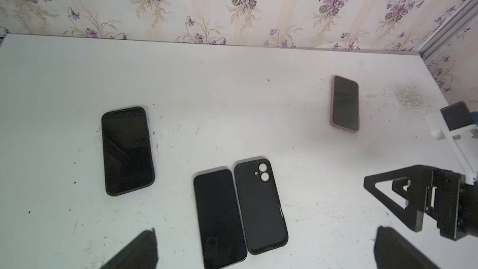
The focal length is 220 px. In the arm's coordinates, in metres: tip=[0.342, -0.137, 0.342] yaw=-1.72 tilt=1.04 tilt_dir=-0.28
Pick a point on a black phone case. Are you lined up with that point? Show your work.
Black phone case: pixel (258, 197)
Spot straight below the gripper: (223, 259)
Offset right in the picture: about 0.055 m
Offset up in the picture: about 0.092 m
Picture right, in the arm's axes = (cos(yaw), sin(yaw)) = (cos(-1.72), sin(-1.72)) = (-0.149, -0.989)
Picture up, in the arm's axes = (-sin(yaw), cos(yaw)) = (0.989, -0.149)
Move = offset right * picture right + offset up * picture up = 0.055 * (-0.149, -0.989) + 0.092 * (0.989, -0.149) = (0.083, -0.068) m
Target = tip + move = (0.342, -0.137) + (0.083, -0.068) = (0.425, -0.205) m
Distance to move = sqrt(0.083^2 + (-0.068)^2) = 0.107 m
Lined up (within 0.02 m)? 0.107 >= 0.02, so no
